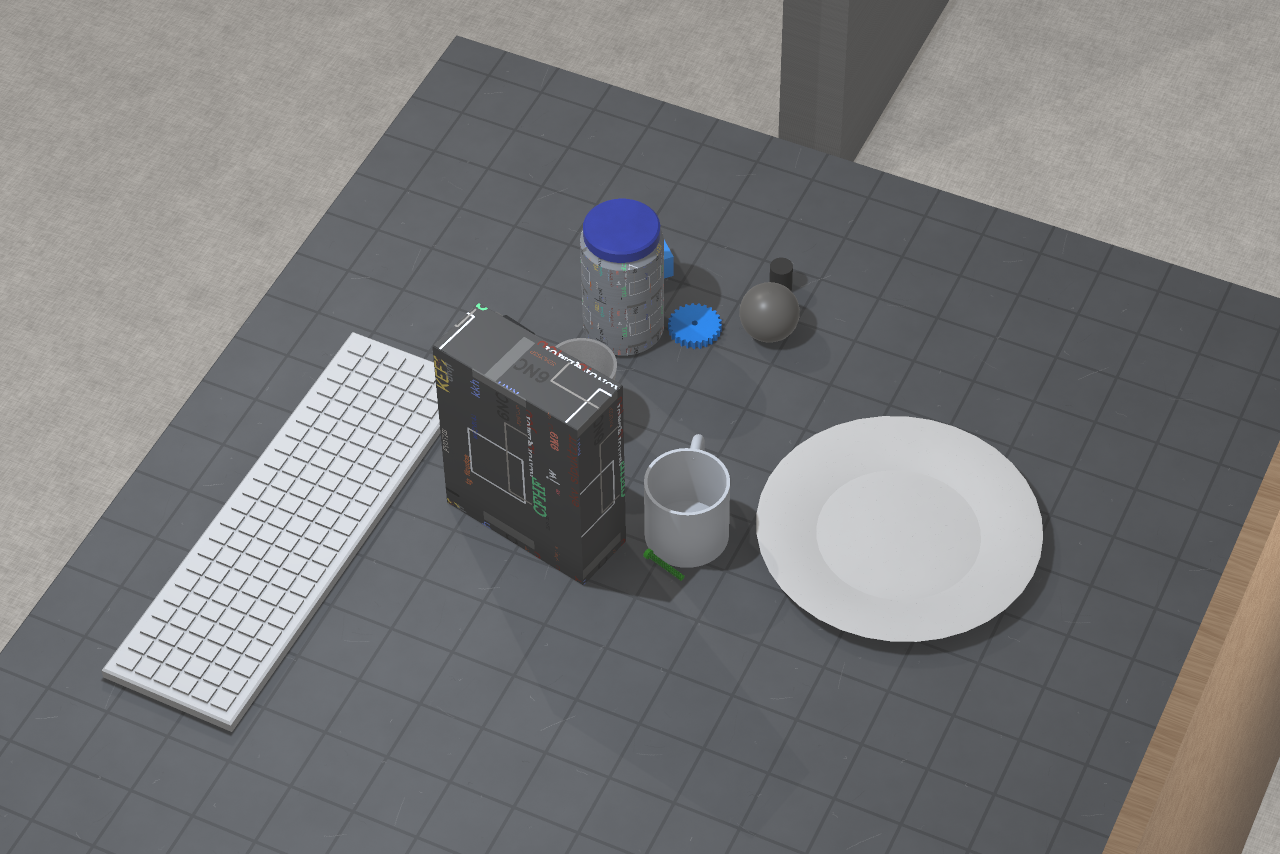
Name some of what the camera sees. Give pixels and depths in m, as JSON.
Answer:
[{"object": "jar", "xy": [622, 276], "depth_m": 2.734}, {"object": "keyboard", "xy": [284, 536], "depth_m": 2.670}]

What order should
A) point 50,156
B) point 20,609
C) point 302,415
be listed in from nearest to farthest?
1. point 302,415
2. point 20,609
3. point 50,156

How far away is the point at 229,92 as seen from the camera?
4074mm

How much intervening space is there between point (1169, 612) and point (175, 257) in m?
1.685

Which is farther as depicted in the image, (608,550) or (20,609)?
(20,609)

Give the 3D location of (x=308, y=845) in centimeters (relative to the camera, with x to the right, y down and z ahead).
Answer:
(-27.4, 34.6, 248.4)

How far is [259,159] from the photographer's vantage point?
3991mm

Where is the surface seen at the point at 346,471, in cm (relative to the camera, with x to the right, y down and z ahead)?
(-26.6, 4.0, 271.7)

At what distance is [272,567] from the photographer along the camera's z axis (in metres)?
2.648

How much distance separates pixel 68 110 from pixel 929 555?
181.2cm

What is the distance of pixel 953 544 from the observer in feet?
8.771

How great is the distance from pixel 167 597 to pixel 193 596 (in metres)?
0.023

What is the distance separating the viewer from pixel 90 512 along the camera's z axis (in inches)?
142.12

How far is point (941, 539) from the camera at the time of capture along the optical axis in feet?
8.784

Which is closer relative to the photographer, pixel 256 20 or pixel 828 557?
pixel 828 557

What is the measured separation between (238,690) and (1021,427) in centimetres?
75.7

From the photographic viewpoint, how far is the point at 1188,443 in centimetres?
275.1

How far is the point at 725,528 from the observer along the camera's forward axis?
8.715 ft
